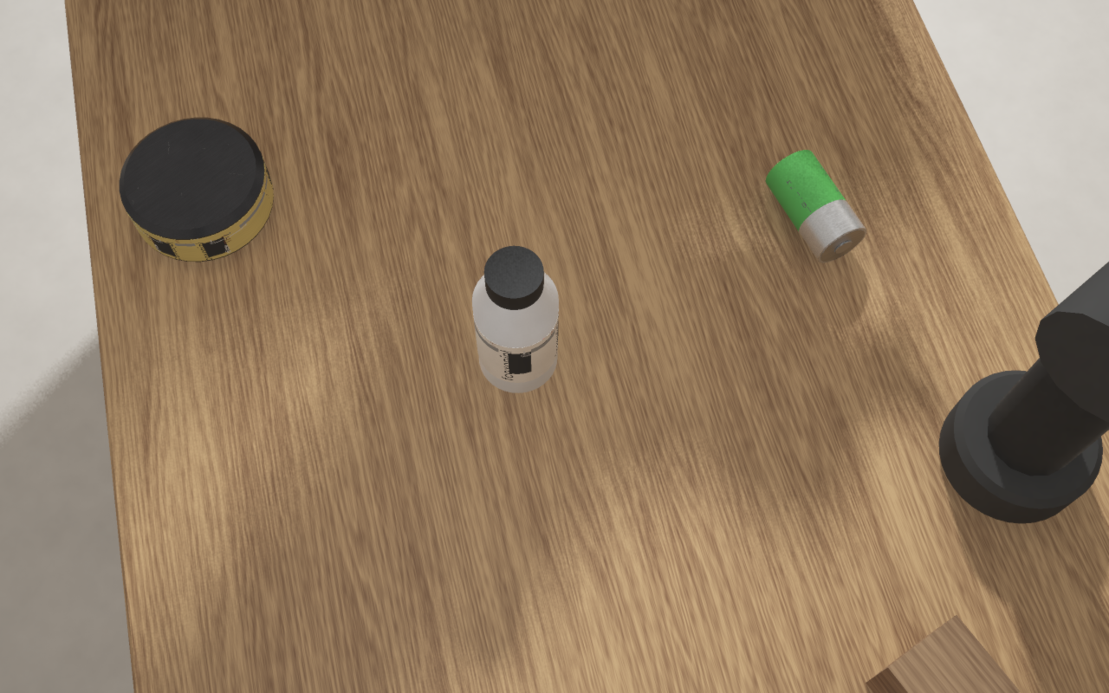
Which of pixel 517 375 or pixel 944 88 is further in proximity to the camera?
pixel 944 88

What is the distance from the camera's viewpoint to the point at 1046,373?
563 mm

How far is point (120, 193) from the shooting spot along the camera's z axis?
2.301 feet

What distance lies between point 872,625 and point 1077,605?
0.111 meters

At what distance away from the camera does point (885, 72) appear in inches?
30.77

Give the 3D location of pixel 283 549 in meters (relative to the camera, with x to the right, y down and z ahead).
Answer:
(-0.146, 0.109, 0.645)

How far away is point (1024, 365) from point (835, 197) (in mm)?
146

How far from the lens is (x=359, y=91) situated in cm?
77.2

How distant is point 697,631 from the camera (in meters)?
0.628

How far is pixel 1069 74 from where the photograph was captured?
1.583 metres

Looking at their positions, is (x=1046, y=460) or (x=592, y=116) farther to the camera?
(x=592, y=116)

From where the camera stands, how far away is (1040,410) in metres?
0.577

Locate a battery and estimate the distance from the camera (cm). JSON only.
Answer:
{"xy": [815, 206], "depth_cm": 70.2}

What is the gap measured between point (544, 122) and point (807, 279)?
0.193m

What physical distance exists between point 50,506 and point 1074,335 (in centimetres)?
114.3

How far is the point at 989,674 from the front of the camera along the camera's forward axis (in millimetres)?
576

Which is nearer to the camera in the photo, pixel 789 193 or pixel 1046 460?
pixel 1046 460

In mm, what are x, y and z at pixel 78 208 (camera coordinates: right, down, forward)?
(-590, -171, 1486)
